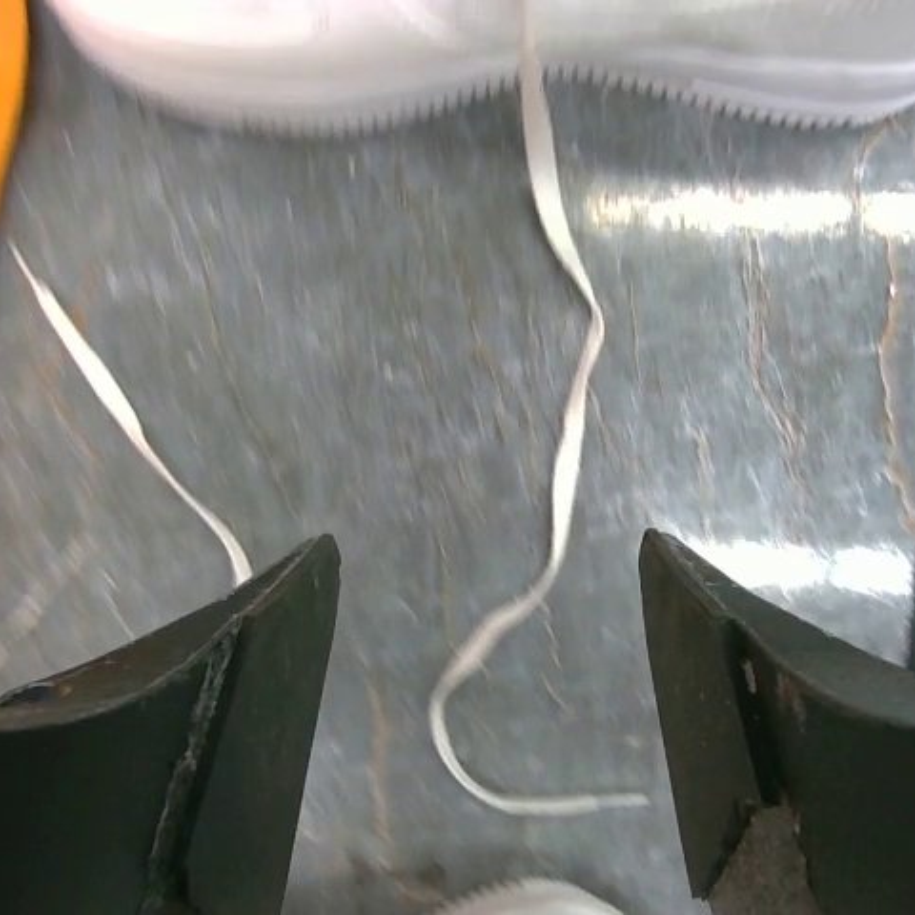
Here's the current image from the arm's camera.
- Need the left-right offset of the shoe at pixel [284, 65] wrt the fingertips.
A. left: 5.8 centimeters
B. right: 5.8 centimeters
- A
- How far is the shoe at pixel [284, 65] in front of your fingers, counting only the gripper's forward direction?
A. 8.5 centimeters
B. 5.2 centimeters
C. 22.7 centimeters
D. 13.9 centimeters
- D
